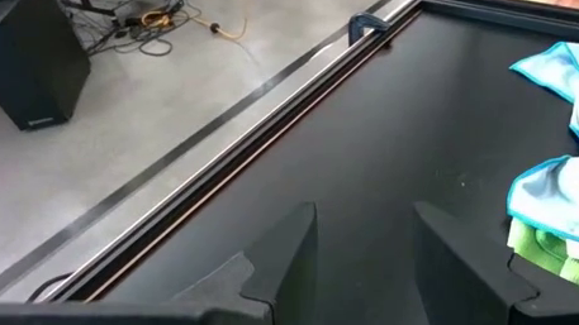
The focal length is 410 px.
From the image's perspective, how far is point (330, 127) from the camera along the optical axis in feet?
1.861

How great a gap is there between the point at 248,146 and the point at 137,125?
178.5 centimetres

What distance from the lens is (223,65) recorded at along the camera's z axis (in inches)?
97.55

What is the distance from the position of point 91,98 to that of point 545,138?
245.3 cm

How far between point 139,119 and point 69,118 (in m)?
0.395

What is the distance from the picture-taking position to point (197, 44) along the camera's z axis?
2.714m

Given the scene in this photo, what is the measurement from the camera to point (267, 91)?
2.201 metres

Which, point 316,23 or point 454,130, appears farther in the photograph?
point 316,23

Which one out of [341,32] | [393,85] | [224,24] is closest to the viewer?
[393,85]

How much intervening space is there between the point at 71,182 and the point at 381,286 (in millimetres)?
1866

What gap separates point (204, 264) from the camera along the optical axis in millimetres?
444

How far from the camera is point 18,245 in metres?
1.703

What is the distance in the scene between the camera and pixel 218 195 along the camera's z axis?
51.2 cm

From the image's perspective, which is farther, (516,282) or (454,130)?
(454,130)

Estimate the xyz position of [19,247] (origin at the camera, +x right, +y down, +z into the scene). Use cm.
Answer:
(-104.1, 32.7, 169.6)

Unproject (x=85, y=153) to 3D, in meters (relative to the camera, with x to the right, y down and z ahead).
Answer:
(-0.976, -0.046, 2.068)

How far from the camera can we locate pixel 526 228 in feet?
1.240

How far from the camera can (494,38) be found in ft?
2.159

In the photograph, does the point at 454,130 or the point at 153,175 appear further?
the point at 153,175

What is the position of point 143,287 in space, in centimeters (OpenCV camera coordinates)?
(-14.7, 12.7, 43.7)

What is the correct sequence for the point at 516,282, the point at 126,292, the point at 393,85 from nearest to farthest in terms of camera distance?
the point at 516,282 → the point at 126,292 → the point at 393,85

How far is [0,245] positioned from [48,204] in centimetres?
22.3

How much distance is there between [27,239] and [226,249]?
63.00 inches
